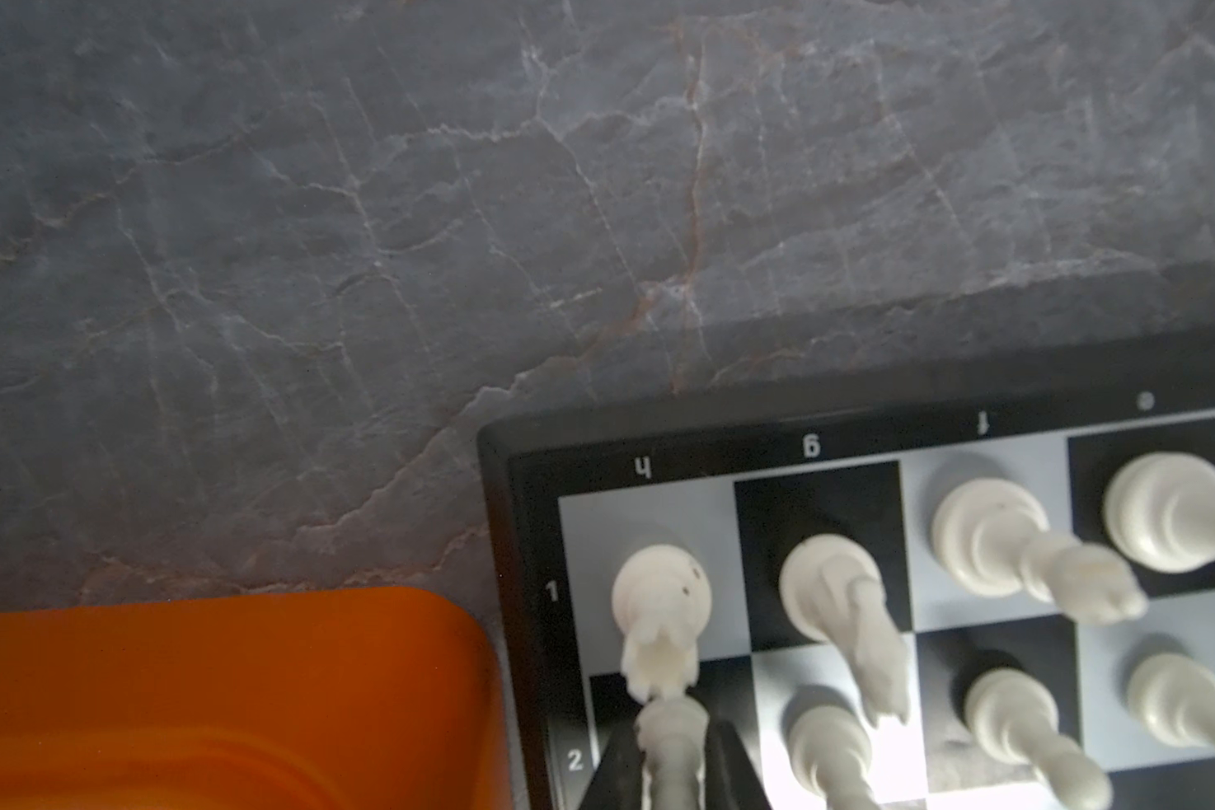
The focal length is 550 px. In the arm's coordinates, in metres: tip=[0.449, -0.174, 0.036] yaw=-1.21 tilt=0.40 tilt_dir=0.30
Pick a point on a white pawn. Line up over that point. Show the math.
White pawn: pixel (673, 796)
Where the gripper would land: (672, 750)
Offset right in the picture ≈ 0.000 m
Offset up in the picture ≈ -0.002 m
Picture right, in the arm's axes = (cos(yaw), sin(yaw)) = (cos(-1.21), sin(-1.21)) = (0.353, -0.936)
Picture up, in the arm's axes = (-sin(yaw), cos(yaw)) = (0.936, 0.353)
Move = offset right × picture right + offset up × picture up = 0.000 × (0.353, -0.936) + (-0.002) × (0.936, 0.353) = (-0.002, -0.001) m
Goal = tip + move = (0.449, -0.174) + (-0.002, -0.001) = (0.447, -0.175) m
Distance to move = √((-0.002)² + (-0.001)²) = 0.002 m
Lined up to begin with (within 0.02 m)? 0.002 < 0.02, so yes
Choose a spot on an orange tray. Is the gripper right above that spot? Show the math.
Orange tray: pixel (190, 740)
Where the gripper would land: (672, 750)
Offset right in the picture ≈ -0.061 m
Offset up in the picture ≈ 0.017 m
Picture right, in the arm's axes = (cos(yaw), sin(yaw)) = (cos(-1.21), sin(-1.21)) = (0.353, -0.936)
Picture up, in the arm's axes = (-sin(yaw), cos(yaw)) = (0.936, 0.353)
Move = offset right × picture right + offset up × picture up = -0.061 × (0.353, -0.936) + 0.017 × (0.936, 0.353) = (-0.006, 0.063) m
Goal = tip + move = (0.449, -0.174) + (-0.006, 0.063) = (0.443, -0.111) m
Distance to move = √((-0.006)² + 0.063²) = 0.063 m
Lined up (within 0.02 m)? 0.063 ≥ 0.02, so no
